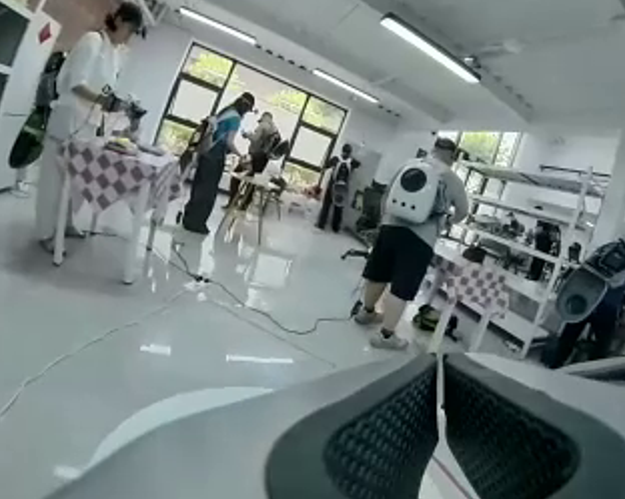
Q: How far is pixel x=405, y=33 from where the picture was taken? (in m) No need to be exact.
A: 2.17
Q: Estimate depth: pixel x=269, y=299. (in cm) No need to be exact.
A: 252
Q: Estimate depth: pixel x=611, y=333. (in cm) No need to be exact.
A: 161
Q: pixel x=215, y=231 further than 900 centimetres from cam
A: no
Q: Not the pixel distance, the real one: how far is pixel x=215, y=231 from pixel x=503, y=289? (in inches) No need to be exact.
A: 123
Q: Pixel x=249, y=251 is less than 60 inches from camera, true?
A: no
